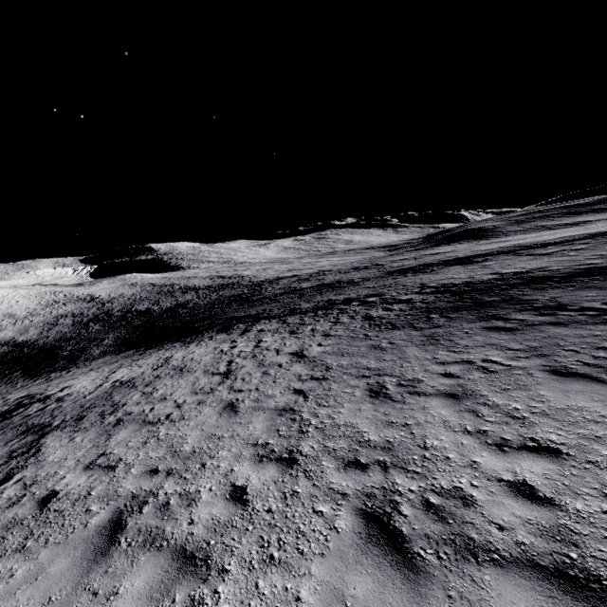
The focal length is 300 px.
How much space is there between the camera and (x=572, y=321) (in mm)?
9664

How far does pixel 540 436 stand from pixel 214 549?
5.21m

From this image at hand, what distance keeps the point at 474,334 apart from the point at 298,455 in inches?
317

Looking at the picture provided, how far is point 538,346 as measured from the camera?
8500 mm

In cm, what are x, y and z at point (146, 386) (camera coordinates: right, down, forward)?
(-703, 371, 1359)

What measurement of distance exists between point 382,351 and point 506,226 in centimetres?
8058

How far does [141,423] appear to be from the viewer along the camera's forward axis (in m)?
9.04

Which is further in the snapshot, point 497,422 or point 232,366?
point 232,366

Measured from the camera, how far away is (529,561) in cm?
310

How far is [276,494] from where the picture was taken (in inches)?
189

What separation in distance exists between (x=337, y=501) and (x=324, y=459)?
105cm

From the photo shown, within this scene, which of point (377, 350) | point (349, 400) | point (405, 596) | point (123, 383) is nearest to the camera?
point (405, 596)

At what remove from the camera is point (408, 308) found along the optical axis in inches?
683

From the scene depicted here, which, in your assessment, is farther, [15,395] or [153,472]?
[15,395]

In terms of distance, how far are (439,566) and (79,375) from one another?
3367cm

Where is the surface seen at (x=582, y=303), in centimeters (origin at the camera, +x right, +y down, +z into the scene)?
(1002, 2, 1088)

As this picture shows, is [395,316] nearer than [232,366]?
No

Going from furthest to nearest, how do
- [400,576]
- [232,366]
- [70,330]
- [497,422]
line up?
[70,330] → [232,366] → [497,422] → [400,576]

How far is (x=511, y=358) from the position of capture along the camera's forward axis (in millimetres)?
8109

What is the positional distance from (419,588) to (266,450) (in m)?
3.65

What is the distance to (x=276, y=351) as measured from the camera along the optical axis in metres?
14.8

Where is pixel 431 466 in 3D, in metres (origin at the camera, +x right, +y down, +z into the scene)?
(1.99, 2.54, 4.75)

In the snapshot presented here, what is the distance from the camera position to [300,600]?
3135 millimetres
